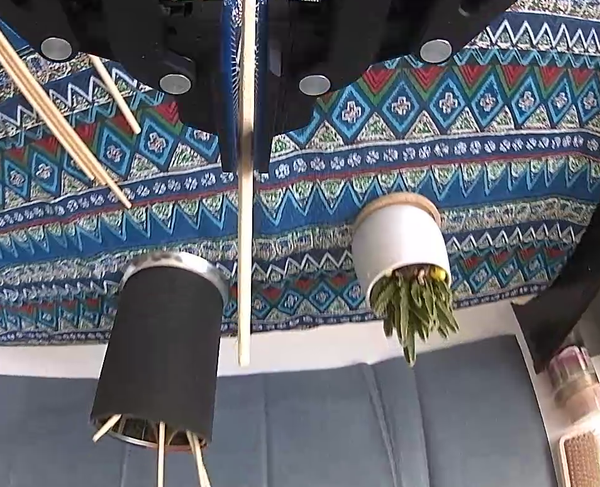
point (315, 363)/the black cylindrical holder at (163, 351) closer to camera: The black cylindrical holder at (163, 351)
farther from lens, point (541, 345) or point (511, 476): Point (541, 345)
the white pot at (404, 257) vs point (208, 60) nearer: Point (208, 60)
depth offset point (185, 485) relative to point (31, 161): 15 centimetres
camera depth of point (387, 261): 28 centimetres
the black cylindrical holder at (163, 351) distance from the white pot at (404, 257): 20 centimetres
